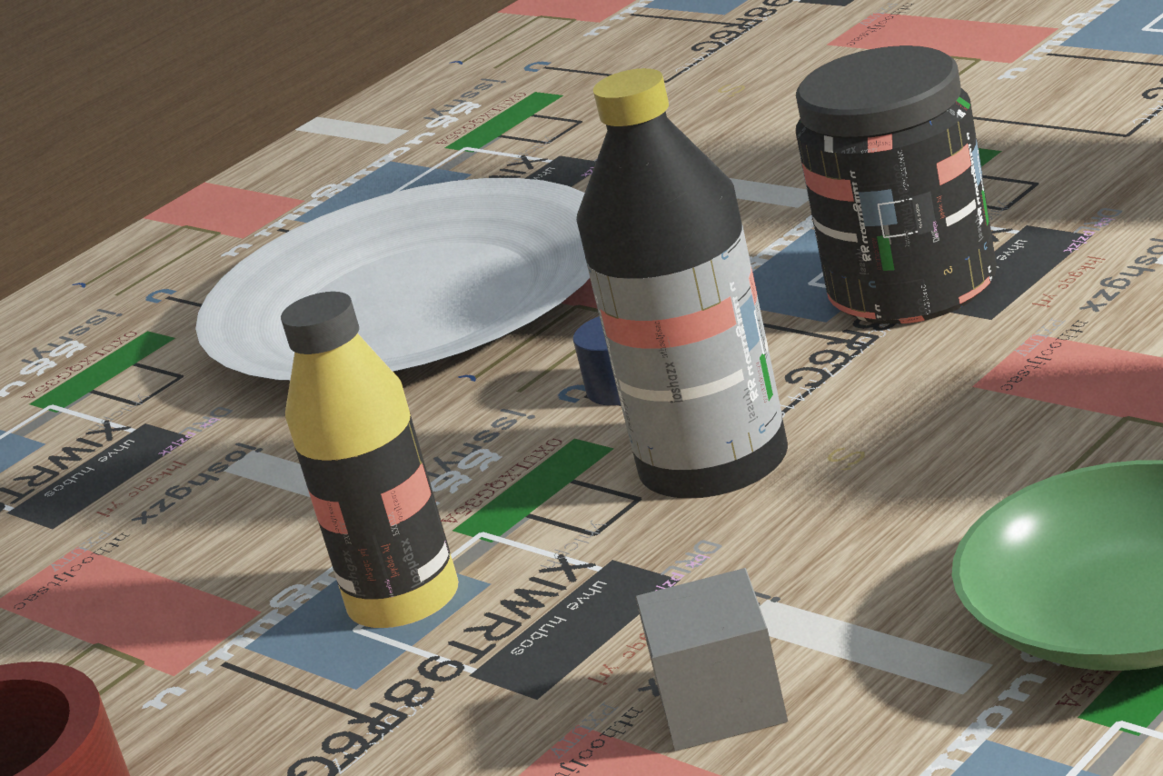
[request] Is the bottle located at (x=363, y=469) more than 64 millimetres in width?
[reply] No.
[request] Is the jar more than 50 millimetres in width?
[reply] Yes.
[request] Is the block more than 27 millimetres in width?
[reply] Yes.
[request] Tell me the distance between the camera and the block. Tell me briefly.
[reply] The camera is 931 millimetres from the block.
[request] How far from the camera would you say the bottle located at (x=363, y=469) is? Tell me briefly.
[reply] The bottle located at (x=363, y=469) sits about 1033 millimetres away.
